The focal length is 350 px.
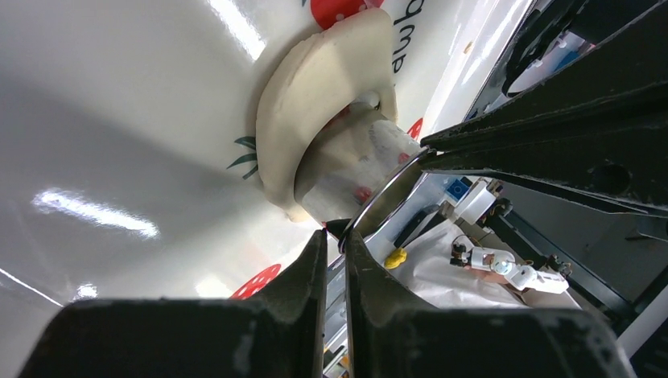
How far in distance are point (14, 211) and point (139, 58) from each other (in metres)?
0.038

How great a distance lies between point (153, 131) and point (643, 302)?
3.073 meters

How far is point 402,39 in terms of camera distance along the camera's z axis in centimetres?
13.8

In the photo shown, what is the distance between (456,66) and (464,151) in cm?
10.1

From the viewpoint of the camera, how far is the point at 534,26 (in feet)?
0.952

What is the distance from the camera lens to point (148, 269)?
114mm

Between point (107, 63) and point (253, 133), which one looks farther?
point (253, 133)

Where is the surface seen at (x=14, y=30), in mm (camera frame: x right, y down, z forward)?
(-45, -22, 50)

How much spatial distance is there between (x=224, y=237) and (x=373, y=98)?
84 millimetres

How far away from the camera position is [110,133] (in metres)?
0.071

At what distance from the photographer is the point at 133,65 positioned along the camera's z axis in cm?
6.6

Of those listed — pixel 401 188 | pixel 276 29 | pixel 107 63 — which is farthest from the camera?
pixel 401 188

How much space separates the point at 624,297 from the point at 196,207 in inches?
125.09

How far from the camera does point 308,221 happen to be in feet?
0.661

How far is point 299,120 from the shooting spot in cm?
11.1

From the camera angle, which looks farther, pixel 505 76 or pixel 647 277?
pixel 647 277

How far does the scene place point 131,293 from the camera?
4.57 inches

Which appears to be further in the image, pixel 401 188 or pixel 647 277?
pixel 647 277

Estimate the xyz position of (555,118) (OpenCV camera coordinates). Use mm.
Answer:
(63, -20, 97)

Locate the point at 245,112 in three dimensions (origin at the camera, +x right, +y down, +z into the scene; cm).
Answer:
(-2.5, -2.1, 9.8)

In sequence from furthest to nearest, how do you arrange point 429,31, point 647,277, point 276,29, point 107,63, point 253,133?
1. point 647,277
2. point 429,31
3. point 253,133
4. point 276,29
5. point 107,63

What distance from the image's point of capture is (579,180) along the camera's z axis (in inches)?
3.59

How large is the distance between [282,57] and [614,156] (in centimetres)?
8.7
